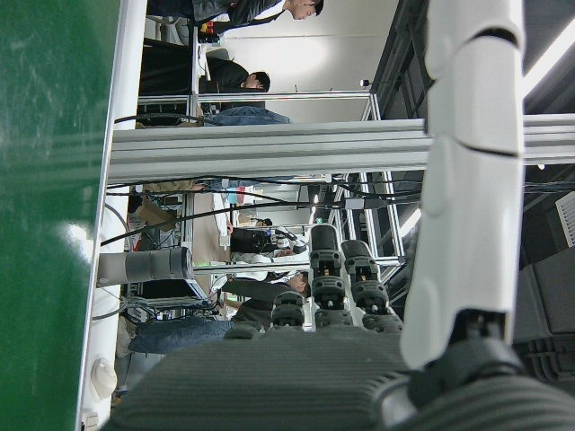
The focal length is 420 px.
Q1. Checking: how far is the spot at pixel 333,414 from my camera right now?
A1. around 7.2 centimetres

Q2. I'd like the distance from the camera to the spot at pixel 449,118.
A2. around 7.7 centimetres

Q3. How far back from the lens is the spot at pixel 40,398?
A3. around 21.3 centimetres

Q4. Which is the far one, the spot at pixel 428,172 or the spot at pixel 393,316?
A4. the spot at pixel 393,316

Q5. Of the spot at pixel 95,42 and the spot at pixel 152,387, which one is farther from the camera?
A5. the spot at pixel 95,42

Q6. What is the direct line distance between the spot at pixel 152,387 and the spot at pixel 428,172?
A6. around 6.5 centimetres

